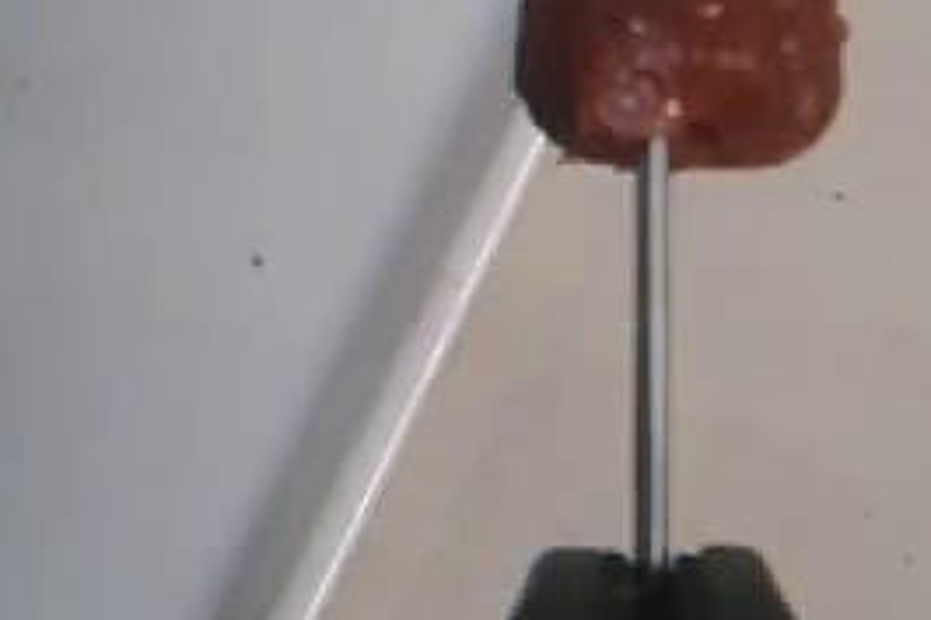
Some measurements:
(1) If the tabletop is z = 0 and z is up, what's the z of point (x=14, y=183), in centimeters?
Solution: 0.0 cm.
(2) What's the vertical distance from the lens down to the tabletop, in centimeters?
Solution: 25.1 cm.
